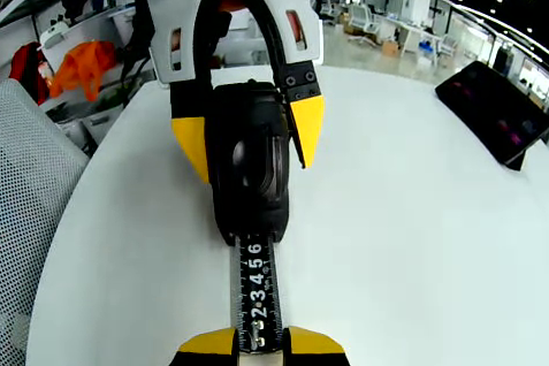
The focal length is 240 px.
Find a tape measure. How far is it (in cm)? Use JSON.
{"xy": [257, 294], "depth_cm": 12.6}
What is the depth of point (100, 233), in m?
0.175
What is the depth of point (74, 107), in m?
1.043
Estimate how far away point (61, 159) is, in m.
0.219
